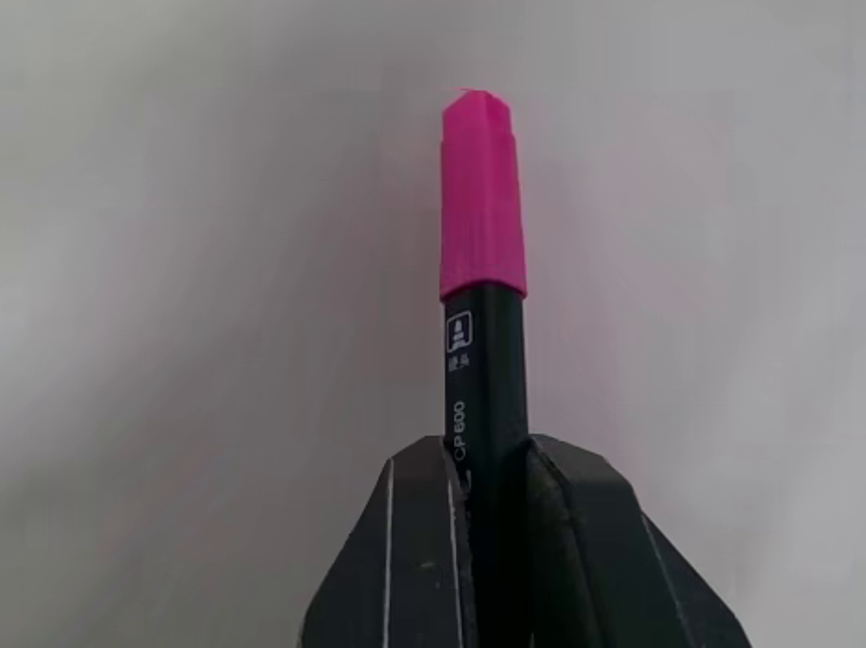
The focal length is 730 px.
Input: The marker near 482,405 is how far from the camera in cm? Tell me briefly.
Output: I'd estimate 9 centimeters.
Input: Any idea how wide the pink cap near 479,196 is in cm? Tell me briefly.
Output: I'd say 1 centimeter.
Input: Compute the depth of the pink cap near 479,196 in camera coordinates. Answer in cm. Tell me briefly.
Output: 10 centimeters.
